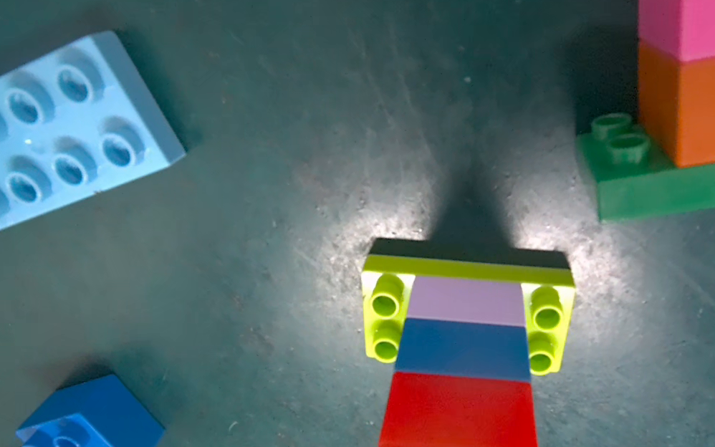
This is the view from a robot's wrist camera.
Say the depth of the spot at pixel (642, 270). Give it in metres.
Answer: 0.134 meters
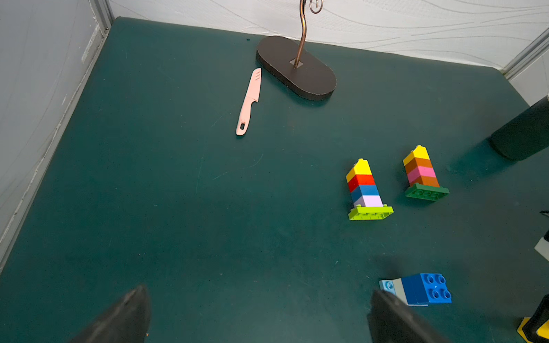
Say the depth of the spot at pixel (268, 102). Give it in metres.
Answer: 0.501 meters
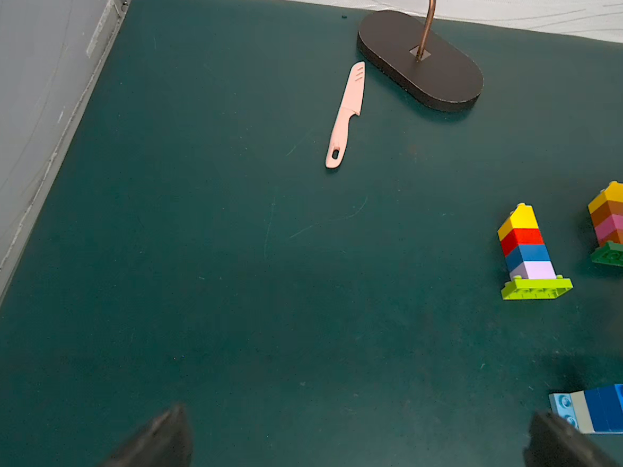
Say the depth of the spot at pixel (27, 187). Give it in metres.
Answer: 0.465 meters
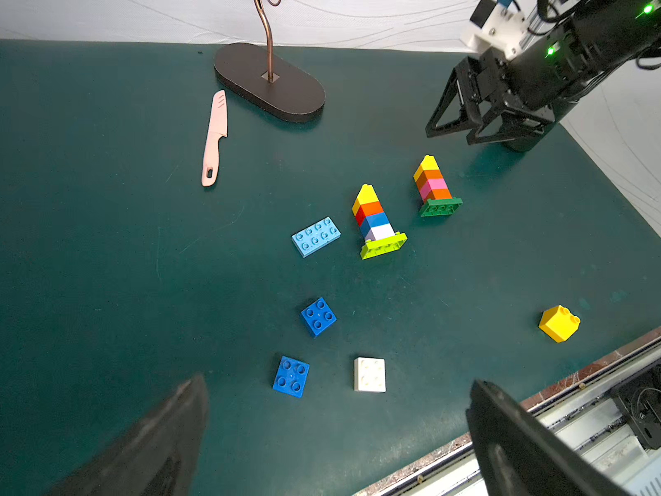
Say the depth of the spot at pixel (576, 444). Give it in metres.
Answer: 0.340 meters
